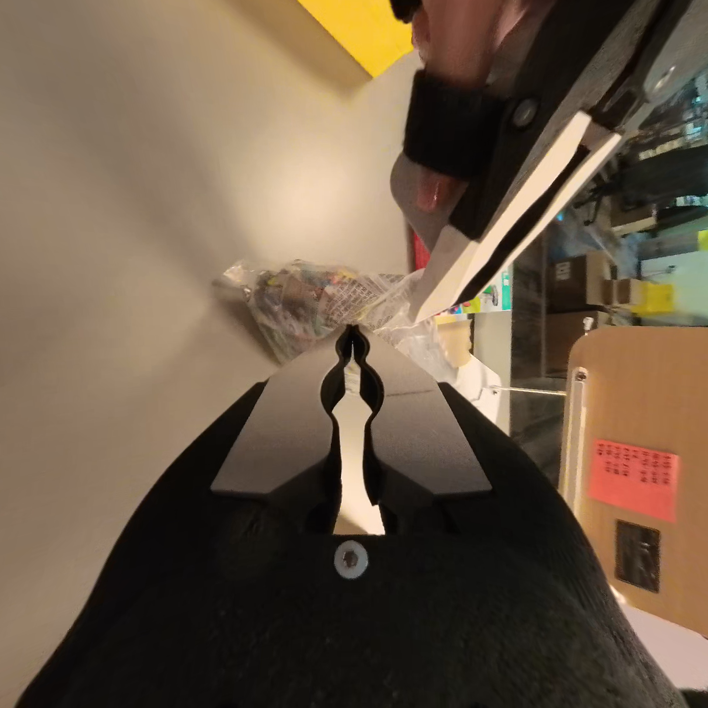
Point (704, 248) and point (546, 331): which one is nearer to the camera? point (546, 331)
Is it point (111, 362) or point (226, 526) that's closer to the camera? point (226, 526)
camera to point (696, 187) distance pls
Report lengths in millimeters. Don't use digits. two thousand five hundred forty-nine millimetres
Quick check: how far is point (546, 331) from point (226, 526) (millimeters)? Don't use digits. three thousand seventy-five millimetres
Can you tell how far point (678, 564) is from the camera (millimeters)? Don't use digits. three hundred thirty-nine millimetres
